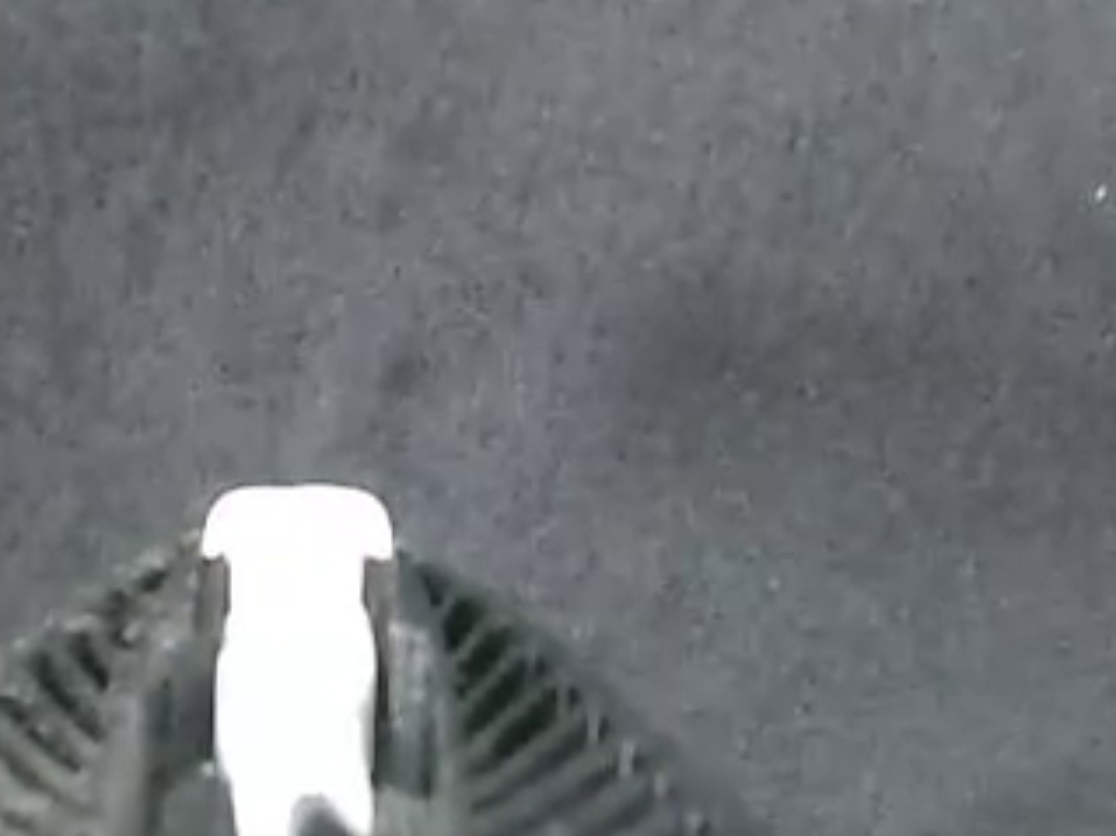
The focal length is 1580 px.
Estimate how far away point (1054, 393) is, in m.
0.178
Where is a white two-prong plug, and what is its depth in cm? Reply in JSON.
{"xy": [302, 694], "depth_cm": 11.7}
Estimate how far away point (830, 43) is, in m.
0.173
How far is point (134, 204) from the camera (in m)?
0.182
